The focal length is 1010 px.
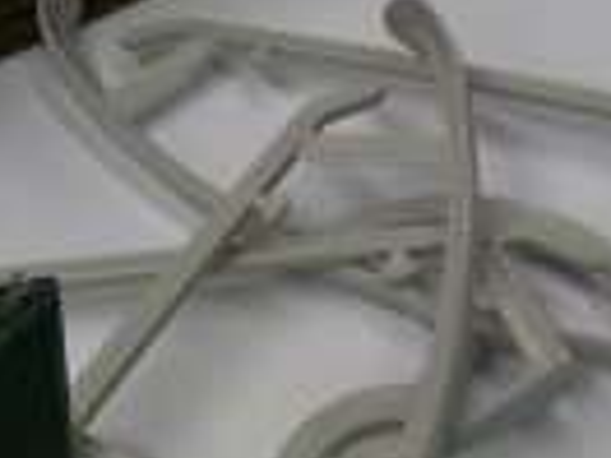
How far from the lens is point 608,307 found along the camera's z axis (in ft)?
0.965

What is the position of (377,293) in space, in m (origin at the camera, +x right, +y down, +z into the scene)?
(0.023, 0.020, 0.304)

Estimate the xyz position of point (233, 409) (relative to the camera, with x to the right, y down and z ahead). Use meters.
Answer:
(-0.019, 0.051, 0.291)

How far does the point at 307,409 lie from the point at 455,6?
0.199 m

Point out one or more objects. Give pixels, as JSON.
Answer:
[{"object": "hangers", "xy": [400, 307]}]

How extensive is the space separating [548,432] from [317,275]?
0.089 metres

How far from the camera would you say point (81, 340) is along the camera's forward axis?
315 millimetres

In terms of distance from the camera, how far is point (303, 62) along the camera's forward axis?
39.7 cm

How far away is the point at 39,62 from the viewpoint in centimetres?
41.5

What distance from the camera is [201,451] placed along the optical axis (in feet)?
0.929

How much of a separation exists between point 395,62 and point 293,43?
40 mm

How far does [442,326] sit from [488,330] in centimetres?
1.7

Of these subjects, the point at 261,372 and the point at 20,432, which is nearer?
the point at 20,432

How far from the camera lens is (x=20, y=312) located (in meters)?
0.083

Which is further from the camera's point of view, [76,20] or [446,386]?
[76,20]

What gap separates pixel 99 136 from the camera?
38.1 cm

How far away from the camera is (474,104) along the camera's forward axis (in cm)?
36.8
